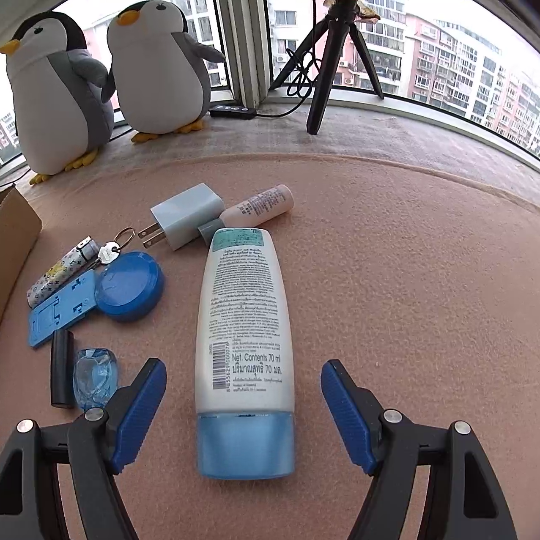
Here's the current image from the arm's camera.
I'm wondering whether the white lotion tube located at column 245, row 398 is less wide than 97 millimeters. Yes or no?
yes

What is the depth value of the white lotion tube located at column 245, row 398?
Its depth is about 101 millimeters.

